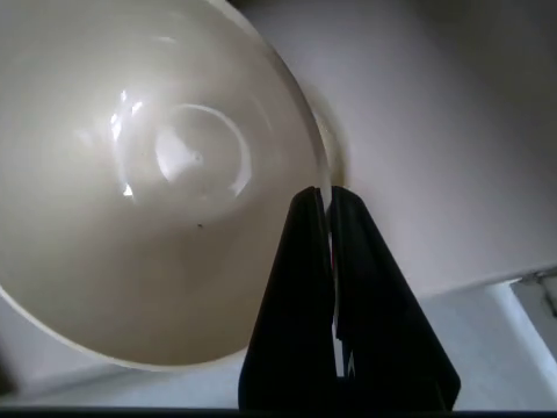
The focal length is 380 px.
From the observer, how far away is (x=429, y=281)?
19.7 centimetres

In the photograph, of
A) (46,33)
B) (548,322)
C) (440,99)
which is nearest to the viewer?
(46,33)

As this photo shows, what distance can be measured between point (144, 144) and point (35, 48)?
0.06 meters

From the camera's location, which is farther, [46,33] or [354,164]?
[354,164]

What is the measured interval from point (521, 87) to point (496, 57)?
0.02 m

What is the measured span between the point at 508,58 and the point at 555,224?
9.5cm

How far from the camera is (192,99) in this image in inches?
6.93

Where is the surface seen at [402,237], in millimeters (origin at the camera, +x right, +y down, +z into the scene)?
(68, 16, 206)

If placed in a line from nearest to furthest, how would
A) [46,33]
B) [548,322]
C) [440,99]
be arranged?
1. [46,33]
2. [440,99]
3. [548,322]

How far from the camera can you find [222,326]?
165mm

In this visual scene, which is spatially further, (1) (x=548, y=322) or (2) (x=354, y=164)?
(1) (x=548, y=322)

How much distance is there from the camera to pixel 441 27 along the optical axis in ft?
0.73

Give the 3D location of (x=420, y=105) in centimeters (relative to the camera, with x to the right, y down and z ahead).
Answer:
(8.3, -6.1, 21.6)

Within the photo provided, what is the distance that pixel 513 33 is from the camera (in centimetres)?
20.6

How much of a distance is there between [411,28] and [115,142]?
0.604 ft

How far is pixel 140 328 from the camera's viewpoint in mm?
168

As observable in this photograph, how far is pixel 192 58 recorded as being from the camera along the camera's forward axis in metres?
0.16

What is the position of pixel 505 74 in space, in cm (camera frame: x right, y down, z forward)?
(12.6, -7.5, 20.3)

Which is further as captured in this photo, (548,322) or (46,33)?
(548,322)

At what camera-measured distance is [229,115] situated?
17.4 centimetres

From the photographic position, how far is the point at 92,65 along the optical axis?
162mm

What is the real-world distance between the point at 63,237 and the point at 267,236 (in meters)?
0.09

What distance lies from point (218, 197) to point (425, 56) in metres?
0.15
